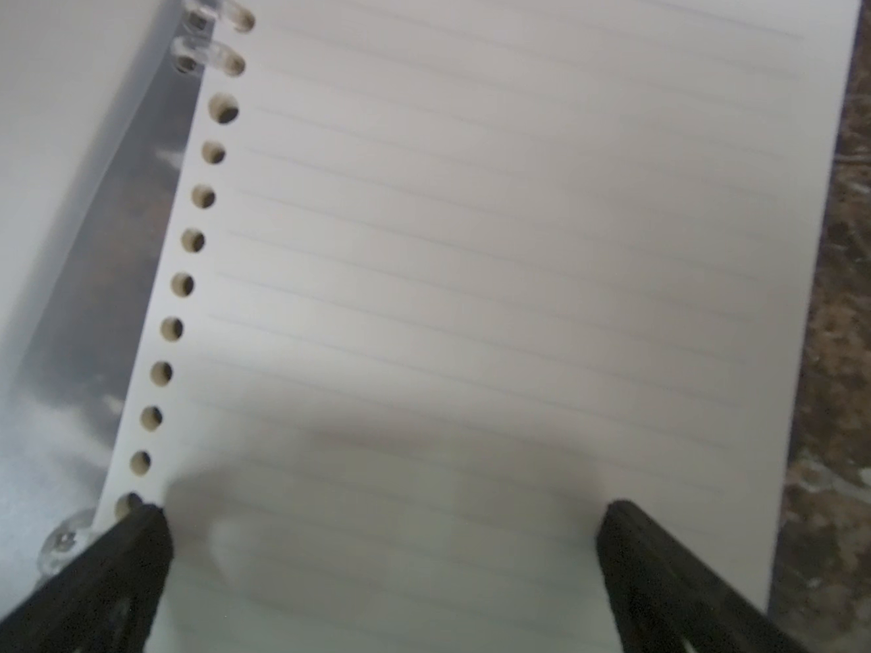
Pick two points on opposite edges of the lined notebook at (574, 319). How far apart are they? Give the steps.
Physical size ≈ 15.0 cm
Opposite edges: (162, 255), (798, 354)
Apparent size = √((798 − 162)² + (354 − 255)²) = 644 px
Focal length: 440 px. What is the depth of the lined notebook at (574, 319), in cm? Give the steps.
Distance from the camera = focal length × physical size ÷ apparent size = 440 × 15.0 ÷ 644 = 10.2 cm
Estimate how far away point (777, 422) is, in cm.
10.3
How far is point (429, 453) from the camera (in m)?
0.10
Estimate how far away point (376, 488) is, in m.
0.10
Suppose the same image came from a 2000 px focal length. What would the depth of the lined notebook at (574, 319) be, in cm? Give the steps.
Distance from the camera = focal length × physical size ÷ apparent size = 2000 × 15.0 ÷ 644 = 46.6 cm
